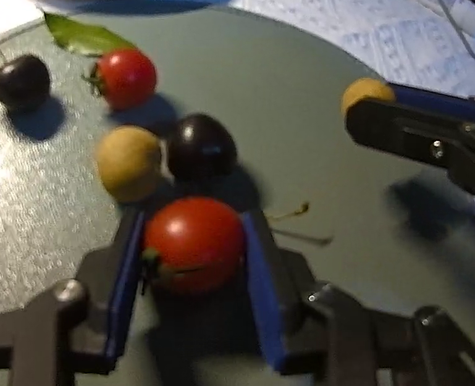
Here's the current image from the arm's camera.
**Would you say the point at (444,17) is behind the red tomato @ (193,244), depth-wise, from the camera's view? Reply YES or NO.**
YES

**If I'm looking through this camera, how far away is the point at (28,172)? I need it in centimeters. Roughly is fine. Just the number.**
14

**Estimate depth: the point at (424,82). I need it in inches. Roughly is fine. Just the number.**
10

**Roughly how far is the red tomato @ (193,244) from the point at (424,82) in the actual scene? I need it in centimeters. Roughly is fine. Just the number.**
24

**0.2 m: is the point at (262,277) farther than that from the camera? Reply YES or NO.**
NO

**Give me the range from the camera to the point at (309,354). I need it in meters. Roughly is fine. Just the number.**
0.07

